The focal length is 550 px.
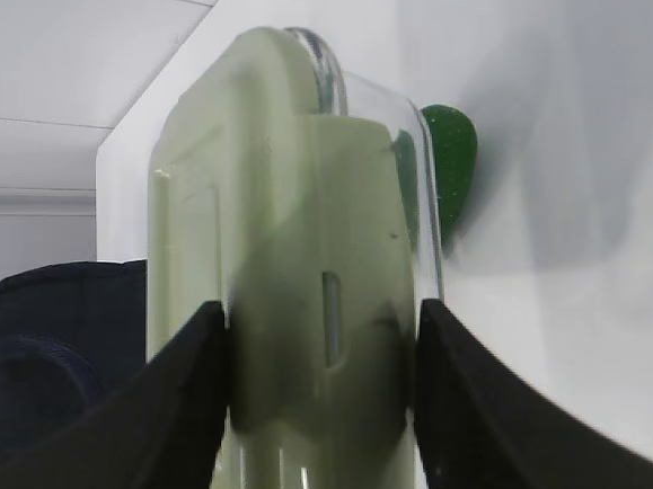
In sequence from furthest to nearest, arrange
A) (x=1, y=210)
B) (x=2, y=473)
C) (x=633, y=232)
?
1. (x=1, y=210)
2. (x=633, y=232)
3. (x=2, y=473)

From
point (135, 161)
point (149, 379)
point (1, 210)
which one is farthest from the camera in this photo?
point (1, 210)

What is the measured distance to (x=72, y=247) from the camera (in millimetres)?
1218

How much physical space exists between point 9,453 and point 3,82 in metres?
0.448

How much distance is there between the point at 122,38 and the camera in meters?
0.539

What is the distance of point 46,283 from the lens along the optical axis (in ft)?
1.308

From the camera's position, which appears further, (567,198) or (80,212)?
(80,212)

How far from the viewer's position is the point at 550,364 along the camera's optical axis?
21.2 centimetres

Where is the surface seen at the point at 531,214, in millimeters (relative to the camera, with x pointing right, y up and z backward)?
(80, 12, -217)

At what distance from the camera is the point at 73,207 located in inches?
47.11

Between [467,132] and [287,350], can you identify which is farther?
[467,132]

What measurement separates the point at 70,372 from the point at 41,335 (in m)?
0.036

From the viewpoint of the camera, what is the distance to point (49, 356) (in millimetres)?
350

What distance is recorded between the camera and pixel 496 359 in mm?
92

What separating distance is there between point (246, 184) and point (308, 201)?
0.015 m

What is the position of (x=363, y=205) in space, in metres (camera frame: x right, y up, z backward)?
(0.007, 0.007, -0.104)

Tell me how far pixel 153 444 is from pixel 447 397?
46 millimetres

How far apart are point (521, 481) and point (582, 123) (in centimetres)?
17.0

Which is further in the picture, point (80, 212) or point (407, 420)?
point (80, 212)

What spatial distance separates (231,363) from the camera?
11.2 cm

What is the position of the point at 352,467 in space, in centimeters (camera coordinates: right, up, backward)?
(0.5, -4.0, -10.1)

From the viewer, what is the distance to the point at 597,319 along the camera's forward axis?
0.643ft

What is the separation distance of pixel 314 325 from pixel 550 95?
15.8 cm
